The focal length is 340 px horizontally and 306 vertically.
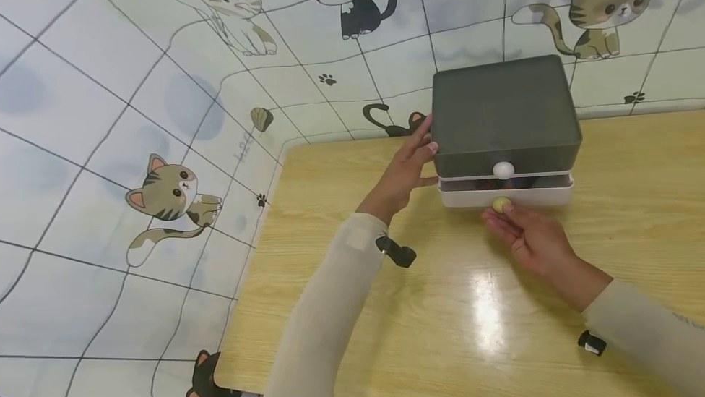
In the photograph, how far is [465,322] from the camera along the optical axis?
0.561 metres

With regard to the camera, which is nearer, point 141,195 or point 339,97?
point 141,195

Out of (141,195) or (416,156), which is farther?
(141,195)

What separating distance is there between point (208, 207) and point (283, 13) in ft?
1.266

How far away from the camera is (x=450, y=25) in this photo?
1.750ft

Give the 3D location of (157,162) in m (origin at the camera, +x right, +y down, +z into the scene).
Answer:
(-0.298, -0.061, 0.549)

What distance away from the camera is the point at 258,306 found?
0.697 meters

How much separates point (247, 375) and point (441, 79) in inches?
26.41

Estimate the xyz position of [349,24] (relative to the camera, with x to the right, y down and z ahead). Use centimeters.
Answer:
(-0.4, -31.1, 54.1)

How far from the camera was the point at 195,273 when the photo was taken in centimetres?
62.5

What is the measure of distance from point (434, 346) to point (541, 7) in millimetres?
611

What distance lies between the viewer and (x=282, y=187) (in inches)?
32.61

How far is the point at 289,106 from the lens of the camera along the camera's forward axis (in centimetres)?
76.2

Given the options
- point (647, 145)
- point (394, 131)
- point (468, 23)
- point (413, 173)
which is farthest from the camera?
point (394, 131)

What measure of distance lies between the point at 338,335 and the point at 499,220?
0.303 metres

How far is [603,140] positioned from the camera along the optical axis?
63.4cm

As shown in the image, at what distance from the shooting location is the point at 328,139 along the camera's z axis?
0.863m

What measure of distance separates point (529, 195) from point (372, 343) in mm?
363

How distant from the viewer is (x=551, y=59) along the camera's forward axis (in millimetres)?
501

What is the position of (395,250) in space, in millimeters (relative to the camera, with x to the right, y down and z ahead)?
(62, 81, 485)

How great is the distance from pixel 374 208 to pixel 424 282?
210 millimetres

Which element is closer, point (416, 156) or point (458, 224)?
point (416, 156)

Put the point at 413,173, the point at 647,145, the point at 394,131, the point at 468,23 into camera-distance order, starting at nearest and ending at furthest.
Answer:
1. the point at 413,173
2. the point at 468,23
3. the point at 647,145
4. the point at 394,131
